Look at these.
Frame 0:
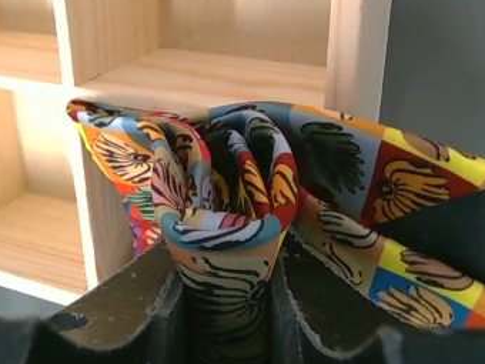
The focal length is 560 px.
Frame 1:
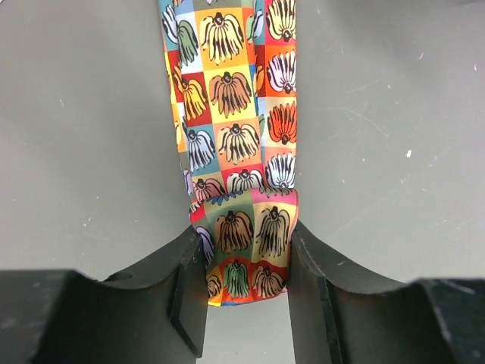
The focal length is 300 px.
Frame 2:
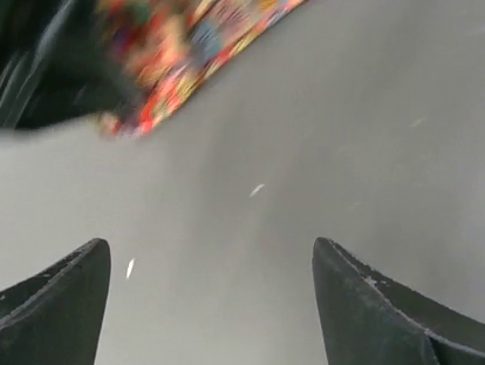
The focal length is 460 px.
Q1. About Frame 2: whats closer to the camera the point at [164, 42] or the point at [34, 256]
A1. The point at [164, 42]

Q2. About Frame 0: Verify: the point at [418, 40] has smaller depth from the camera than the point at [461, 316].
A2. Nope

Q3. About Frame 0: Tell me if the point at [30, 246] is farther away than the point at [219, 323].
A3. Yep

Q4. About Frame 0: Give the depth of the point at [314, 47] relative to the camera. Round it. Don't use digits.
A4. Eighteen centimetres

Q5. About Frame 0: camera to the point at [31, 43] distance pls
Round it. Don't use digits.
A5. Twenty centimetres

